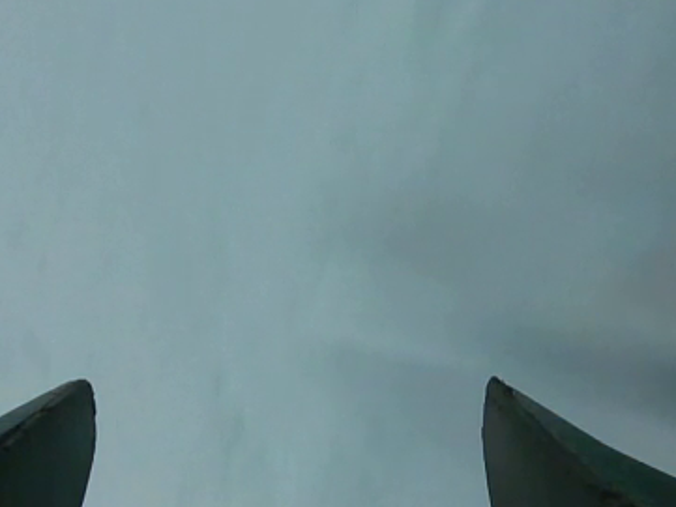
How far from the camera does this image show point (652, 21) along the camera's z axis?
0.632 feet

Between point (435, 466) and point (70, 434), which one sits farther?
point (435, 466)

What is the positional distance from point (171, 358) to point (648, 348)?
14.8 centimetres

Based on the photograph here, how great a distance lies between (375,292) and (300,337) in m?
0.03

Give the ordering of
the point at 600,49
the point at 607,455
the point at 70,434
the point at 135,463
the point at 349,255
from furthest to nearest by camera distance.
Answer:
the point at 135,463
the point at 349,255
the point at 600,49
the point at 70,434
the point at 607,455

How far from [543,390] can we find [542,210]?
0.173 ft

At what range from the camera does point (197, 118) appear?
0.23m

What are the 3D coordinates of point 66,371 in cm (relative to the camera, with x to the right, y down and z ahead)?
(-9.6, 4.2, 25.5)

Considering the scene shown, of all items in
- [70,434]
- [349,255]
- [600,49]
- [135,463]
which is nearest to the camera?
[70,434]

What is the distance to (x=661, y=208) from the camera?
0.655 ft

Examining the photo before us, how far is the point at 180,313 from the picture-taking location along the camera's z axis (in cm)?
24.0

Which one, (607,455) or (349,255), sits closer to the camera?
(607,455)

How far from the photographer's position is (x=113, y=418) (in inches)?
10.00

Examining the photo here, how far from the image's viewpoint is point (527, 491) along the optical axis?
0.11 meters

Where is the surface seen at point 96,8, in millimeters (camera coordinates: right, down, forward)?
(-74, -75, 228)

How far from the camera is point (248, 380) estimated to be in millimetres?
239

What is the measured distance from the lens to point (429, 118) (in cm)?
21.0

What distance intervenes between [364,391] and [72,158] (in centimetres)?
12.1

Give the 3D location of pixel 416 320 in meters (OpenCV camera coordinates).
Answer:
(0.023, 0.020, 0.221)

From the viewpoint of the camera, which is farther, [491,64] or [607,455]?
[491,64]

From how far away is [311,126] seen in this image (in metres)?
0.22

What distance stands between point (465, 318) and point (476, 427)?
0.03 m
